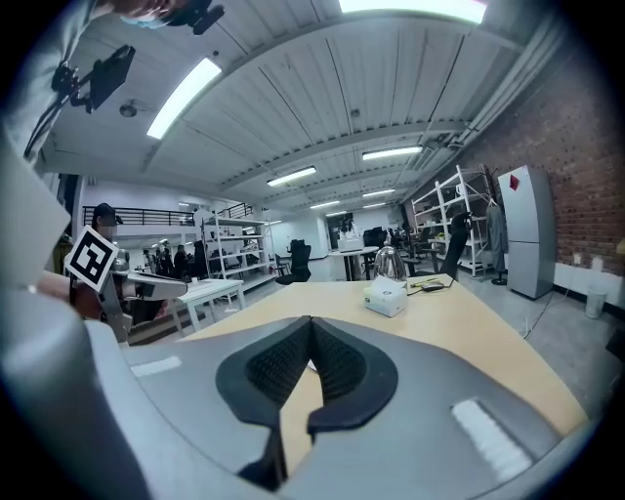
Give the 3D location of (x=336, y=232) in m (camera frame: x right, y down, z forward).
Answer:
(0.856, -0.445, 5.423)

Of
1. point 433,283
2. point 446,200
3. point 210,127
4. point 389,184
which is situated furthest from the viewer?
point 389,184

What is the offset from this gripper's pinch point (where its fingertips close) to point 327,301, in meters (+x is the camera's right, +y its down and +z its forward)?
(0.073, 0.211, 0.555)

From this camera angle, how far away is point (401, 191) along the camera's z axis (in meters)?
4.583

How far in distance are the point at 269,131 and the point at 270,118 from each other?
0.897 ft

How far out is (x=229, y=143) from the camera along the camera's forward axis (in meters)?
1.998

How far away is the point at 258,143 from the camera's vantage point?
2.189 meters

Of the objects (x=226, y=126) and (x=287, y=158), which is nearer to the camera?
(x=226, y=126)

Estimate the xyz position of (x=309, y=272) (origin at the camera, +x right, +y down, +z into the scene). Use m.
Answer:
(-0.080, 0.524, 2.716)

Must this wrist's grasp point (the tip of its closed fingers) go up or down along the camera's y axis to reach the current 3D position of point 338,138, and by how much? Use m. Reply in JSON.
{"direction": "up", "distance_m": 2.023}

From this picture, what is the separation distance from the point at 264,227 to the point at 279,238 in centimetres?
95.5

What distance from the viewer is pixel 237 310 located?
2379 mm

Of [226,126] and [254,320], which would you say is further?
[226,126]

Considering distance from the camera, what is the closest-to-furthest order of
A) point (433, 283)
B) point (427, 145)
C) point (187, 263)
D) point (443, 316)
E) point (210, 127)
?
point (443, 316) < point (433, 283) < point (210, 127) < point (427, 145) < point (187, 263)

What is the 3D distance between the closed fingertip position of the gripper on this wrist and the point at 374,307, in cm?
47.3

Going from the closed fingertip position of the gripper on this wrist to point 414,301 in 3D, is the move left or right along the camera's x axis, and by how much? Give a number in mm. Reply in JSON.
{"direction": "right", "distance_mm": 395}

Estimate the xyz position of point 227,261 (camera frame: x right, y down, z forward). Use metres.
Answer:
(-2.396, 0.456, 3.746)

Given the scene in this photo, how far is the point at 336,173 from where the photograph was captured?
3.926 meters

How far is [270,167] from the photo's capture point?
9.267 feet

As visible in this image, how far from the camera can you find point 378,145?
2666 mm

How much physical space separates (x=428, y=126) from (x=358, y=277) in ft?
10.711

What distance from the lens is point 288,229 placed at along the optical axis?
5479mm

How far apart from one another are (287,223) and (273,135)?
3.564m

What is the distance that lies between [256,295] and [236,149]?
304.5 centimetres

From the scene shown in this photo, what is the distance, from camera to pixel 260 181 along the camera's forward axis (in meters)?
3.655

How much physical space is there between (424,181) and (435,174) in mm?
603

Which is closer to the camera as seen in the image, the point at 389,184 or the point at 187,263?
the point at 187,263
